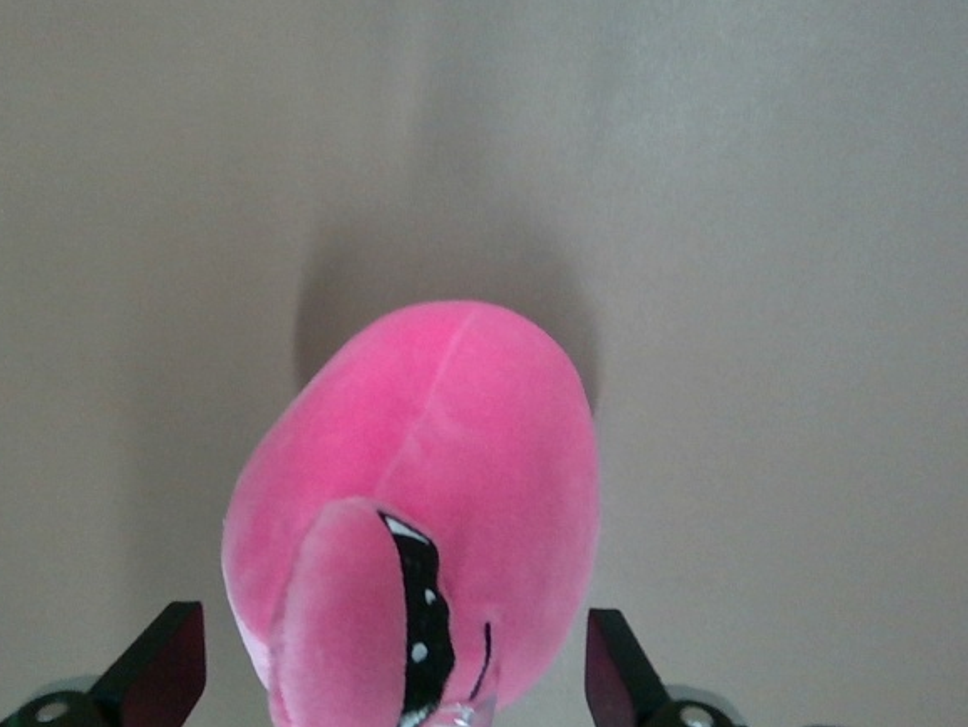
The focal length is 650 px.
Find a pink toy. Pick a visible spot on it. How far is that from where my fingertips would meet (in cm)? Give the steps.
Where the fingertips would meet: pixel (396, 647), depth ~ 16.4 cm
Pink toy: pixel (411, 525), depth ~ 16.8 cm
Forward = object depth - fingertip depth = 16.8 - 16.4 = 0.4 cm
Right of the fingertips ~ 0.4 cm
Down from the fingertips ~ -3.1 cm
Total distance = sqrt(forward**2 + right**2 + down**2) = sqrt(0.4**2 + 0.4**2 + (-3.1)**2) = 3.2 cm
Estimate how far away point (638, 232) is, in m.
0.28
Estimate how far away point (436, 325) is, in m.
0.23
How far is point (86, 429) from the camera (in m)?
0.37
